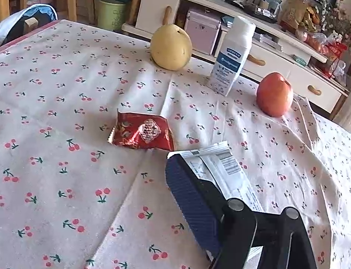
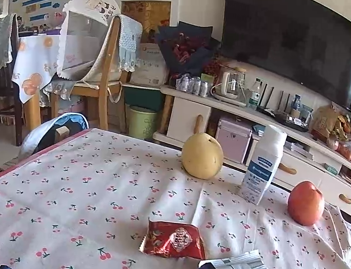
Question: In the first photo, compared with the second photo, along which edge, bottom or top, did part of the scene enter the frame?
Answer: bottom

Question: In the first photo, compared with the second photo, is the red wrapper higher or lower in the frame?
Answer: higher

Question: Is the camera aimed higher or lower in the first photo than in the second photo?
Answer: lower

